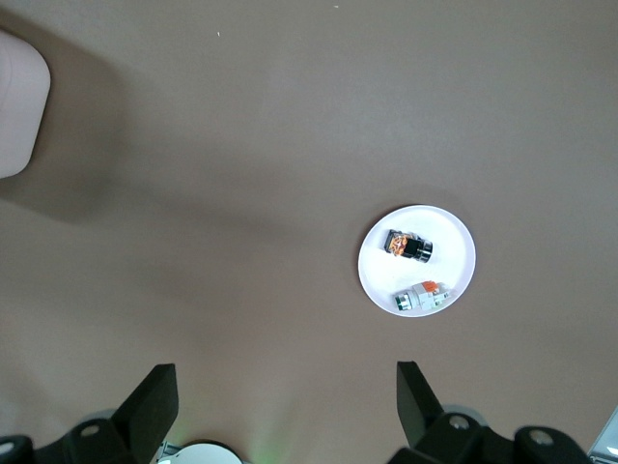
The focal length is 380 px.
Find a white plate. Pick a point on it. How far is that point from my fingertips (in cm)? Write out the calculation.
Where the fingertips would meet: at (286, 369), depth ≈ 16.4 cm
White plate: at (384, 273), depth ≈ 60.5 cm
Ahead = object depth − fingertip depth = 60.5 − 16.4 = 44.1 cm
Right of the fingertips ≈ 12.9 cm
Down from the fingertips ≈ 0.4 cm
Total distance = √(ahead² + right² + down²) = √(44.1² + 12.9² + 0.4²) = 45.9 cm
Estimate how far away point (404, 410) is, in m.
0.137
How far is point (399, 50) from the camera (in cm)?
52.6
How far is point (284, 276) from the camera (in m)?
0.611
